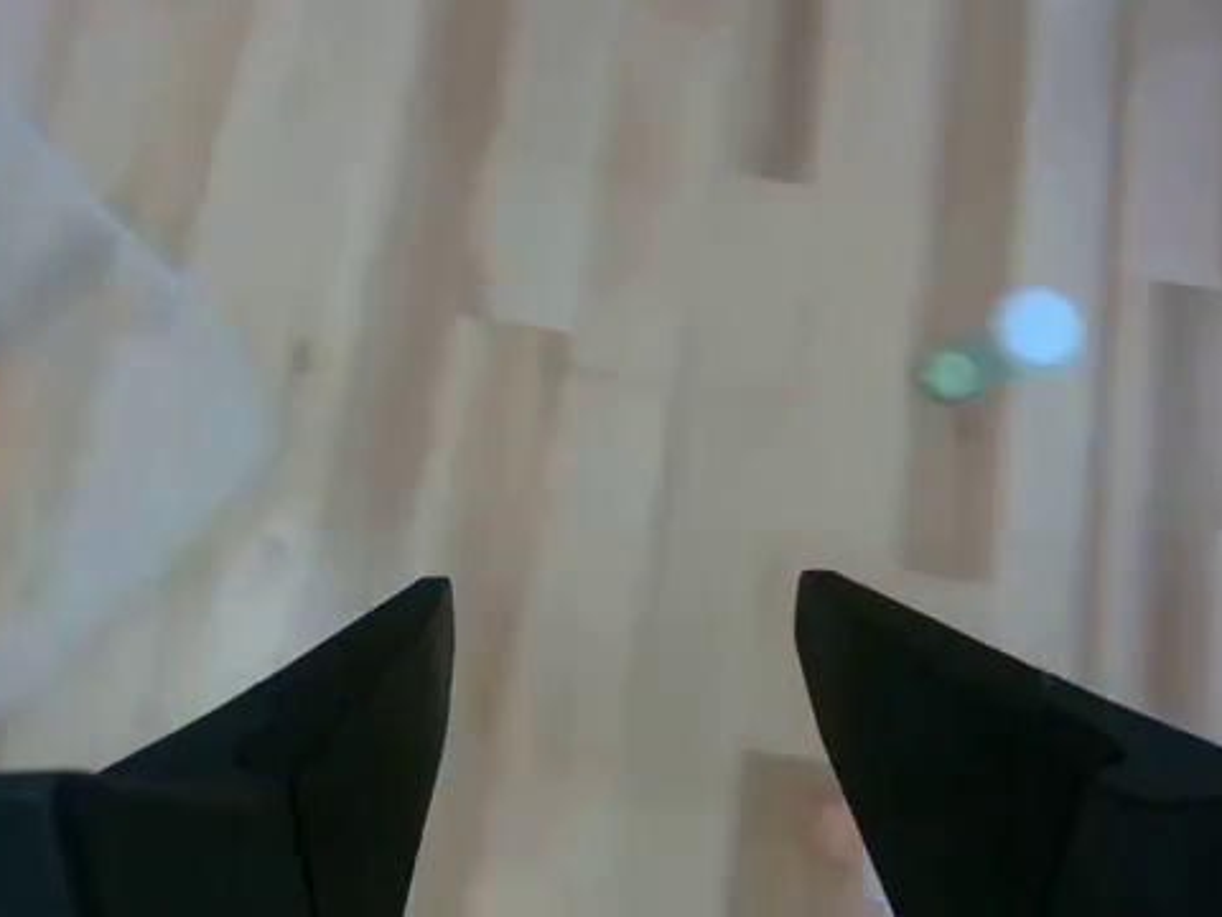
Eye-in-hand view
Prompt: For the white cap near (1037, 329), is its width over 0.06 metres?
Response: No.

